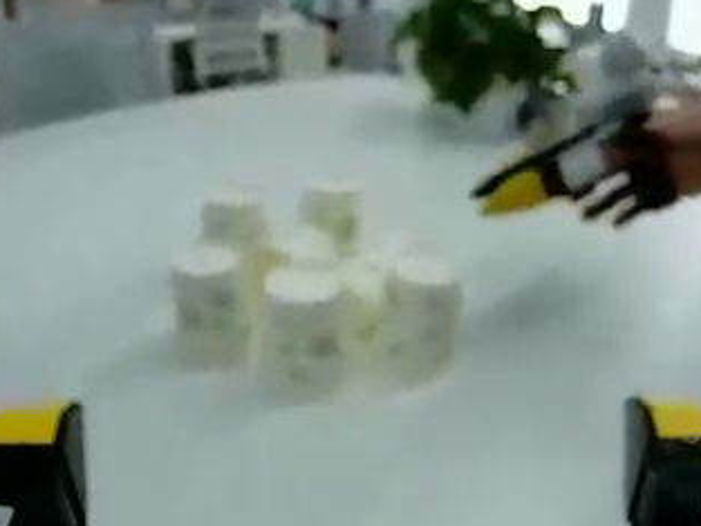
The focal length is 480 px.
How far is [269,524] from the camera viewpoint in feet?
0.805

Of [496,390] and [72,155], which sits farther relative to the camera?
[72,155]

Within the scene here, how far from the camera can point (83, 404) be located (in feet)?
0.994

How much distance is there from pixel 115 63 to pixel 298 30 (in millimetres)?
2227

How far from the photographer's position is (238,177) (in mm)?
663

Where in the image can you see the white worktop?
(25, 258)

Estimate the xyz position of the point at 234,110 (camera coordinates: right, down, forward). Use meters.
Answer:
(-0.254, -0.327, 0.979)

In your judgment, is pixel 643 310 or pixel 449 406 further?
pixel 643 310

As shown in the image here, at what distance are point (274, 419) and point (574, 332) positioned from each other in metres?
0.270

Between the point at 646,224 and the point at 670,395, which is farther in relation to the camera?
the point at 646,224

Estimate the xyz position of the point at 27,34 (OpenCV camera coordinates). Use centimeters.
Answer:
(-73.2, -48.9, 80.3)

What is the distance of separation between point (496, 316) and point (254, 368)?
0.707ft

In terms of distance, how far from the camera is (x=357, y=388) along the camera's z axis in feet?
1.131

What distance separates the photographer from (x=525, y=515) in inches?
9.85

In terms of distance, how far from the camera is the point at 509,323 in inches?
16.14

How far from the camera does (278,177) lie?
2.196 feet

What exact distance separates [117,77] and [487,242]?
0.933 meters

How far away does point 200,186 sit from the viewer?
0.633 metres
